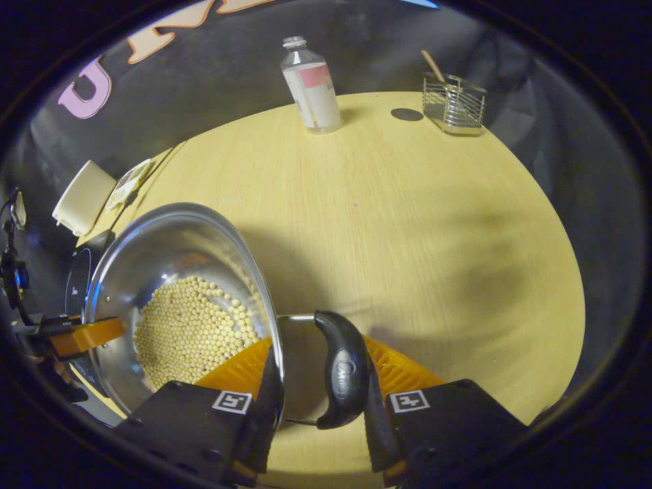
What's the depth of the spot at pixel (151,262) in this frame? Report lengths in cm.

The distance from the camera to the spot at pixel (151,262) is 19.6cm.

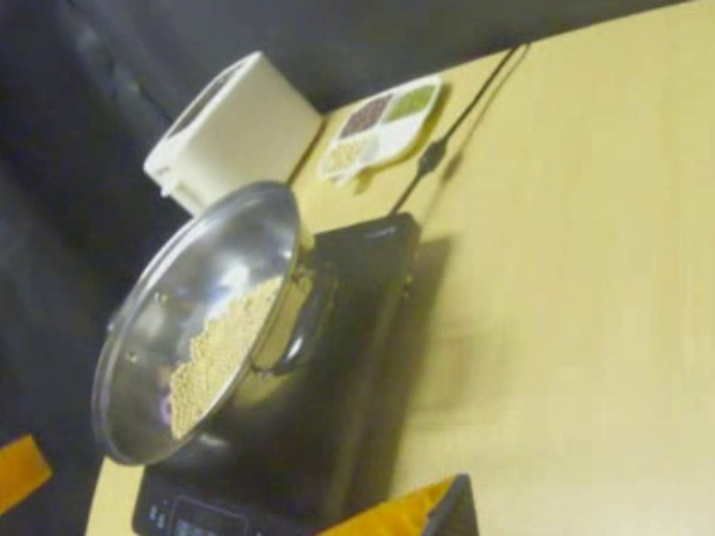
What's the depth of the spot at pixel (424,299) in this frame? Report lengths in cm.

The distance from the camera to the spot at pixel (424,299) is 48.8cm.

